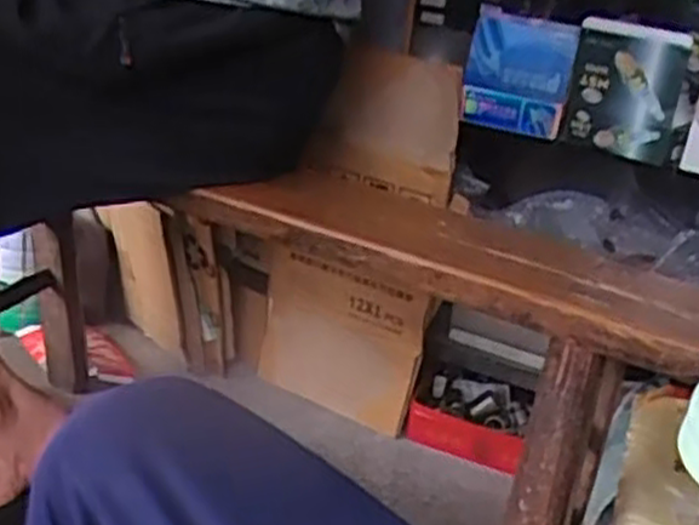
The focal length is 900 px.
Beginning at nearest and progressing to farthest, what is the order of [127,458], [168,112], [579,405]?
[127,458] < [579,405] < [168,112]

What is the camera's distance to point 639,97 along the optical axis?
1124 millimetres

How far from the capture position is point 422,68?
45.63 inches

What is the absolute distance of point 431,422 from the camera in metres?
1.223

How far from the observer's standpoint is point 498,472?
3.915ft

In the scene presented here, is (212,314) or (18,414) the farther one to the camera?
(212,314)

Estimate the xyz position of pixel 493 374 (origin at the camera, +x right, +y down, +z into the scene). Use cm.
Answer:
(21.0, 16.3, 130.5)

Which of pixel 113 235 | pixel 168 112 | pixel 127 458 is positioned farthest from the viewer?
pixel 113 235

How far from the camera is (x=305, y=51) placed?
803 mm

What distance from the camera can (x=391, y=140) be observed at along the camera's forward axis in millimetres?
1136

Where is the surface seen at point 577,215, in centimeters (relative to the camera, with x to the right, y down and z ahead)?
(32.6, -6.8, 128.4)

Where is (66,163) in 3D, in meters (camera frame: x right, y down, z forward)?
(-0.236, -0.083, 0.761)

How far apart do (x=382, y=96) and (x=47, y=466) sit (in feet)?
2.618

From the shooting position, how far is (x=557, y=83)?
46.27 inches

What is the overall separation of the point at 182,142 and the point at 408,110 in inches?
16.61

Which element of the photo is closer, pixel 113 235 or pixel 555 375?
pixel 555 375

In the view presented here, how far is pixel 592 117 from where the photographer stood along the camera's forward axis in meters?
1.172

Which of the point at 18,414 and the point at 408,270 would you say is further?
the point at 18,414

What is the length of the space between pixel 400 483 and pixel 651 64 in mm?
609

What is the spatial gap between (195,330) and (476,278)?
0.694 metres

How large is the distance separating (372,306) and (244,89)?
50.1 centimetres

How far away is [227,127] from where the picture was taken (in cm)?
80.9

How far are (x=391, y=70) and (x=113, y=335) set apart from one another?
63.1 centimetres
